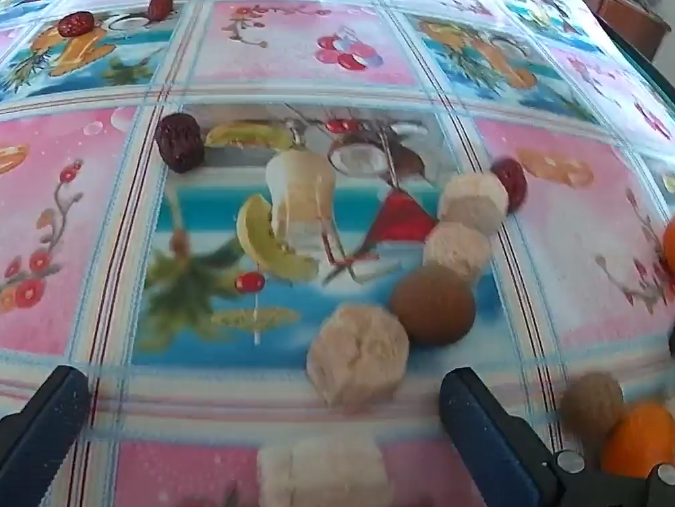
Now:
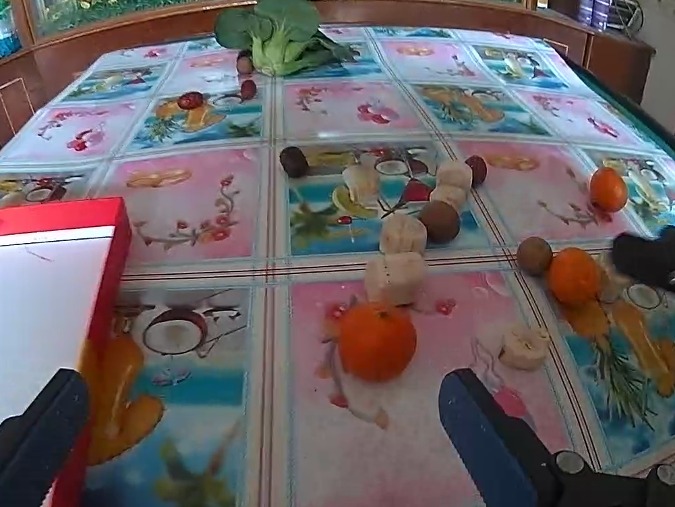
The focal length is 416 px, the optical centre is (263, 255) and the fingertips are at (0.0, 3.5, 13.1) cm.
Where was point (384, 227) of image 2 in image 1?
[326, 330]
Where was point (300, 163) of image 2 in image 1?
[192, 143]
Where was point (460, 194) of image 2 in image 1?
[482, 249]
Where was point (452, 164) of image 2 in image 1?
[473, 178]
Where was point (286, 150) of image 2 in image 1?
[177, 113]
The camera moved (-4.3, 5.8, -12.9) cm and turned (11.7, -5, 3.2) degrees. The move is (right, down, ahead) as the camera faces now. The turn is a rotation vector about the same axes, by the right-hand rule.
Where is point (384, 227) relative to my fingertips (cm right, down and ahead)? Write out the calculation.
Same point in image 1: (326, 330)
Lens distortion: small
Corrected for the turn = (326, 330) rotated by (-11.7, 5, -3.2) degrees = (376, 420)
Shift in y = 420 - 227 = 193 px
Pixels from centre = 420 - 255 = 165 px
Depth = (focal length × move down - pixels from centre × move ahead) / shift = (416 × 5.8 - 165 × (-12.9)) / 193 = (2412.8 - (-2128.5)) / 193 = 4541.3 / 193 = 23.5 cm
Right of the camera ≈ 7.1 cm
Down from the camera ≈ -1.6 cm
Offset = (right, down, depth) - fingertips = (7.1, -1.6, 23.5) - (0.0, 3.5, 13.1) = (7.1, -5.1, 10.4) cm
Between the fingers? no
